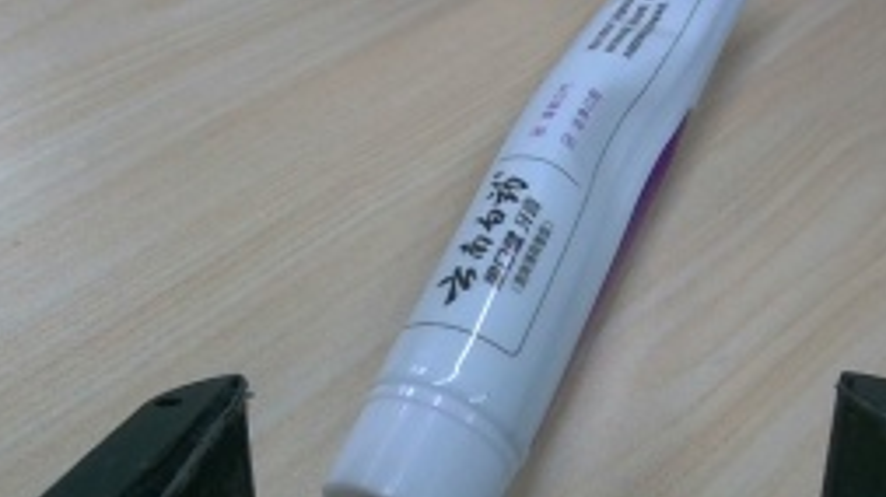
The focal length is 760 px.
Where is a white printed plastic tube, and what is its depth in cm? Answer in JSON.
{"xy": [432, 456], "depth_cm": 11.7}
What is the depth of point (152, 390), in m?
0.151
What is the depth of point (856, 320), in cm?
17.2
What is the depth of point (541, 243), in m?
0.139
